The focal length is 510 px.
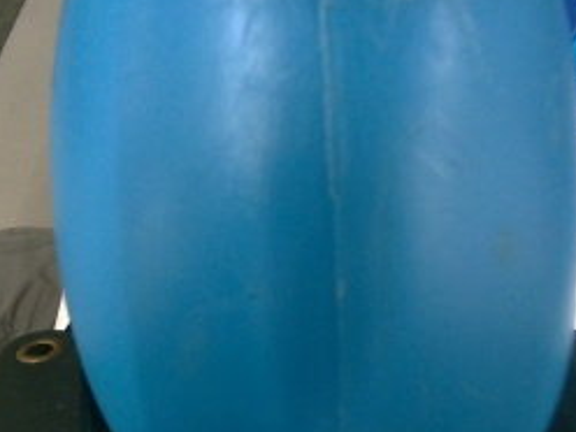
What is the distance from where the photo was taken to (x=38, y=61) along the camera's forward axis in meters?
1.230

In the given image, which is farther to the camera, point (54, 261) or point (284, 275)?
point (54, 261)

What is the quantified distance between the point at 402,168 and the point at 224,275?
22mm

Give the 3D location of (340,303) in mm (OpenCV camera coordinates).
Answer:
(6, 10, 57)

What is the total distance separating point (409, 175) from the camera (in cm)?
5.4

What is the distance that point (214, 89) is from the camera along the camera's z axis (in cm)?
5.1

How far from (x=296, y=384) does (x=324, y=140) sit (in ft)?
0.091

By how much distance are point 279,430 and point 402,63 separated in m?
0.043

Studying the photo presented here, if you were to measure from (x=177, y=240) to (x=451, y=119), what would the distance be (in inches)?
1.24

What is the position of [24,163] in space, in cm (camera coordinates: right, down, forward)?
(-59.3, -11.8, 109.2)

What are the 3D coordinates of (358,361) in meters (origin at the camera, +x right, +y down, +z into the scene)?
(0.008, 0.017, 0.058)

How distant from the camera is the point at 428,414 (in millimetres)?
61

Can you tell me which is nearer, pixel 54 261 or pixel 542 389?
pixel 542 389

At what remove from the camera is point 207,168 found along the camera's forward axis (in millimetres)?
52

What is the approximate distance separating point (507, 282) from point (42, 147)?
121.4 cm

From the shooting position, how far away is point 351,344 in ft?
0.190

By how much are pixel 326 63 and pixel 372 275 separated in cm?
2.3

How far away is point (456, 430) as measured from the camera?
62mm

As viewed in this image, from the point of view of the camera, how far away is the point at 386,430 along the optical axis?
0.061 meters

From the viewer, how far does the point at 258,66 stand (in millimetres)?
51

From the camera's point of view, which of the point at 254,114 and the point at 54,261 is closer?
the point at 254,114
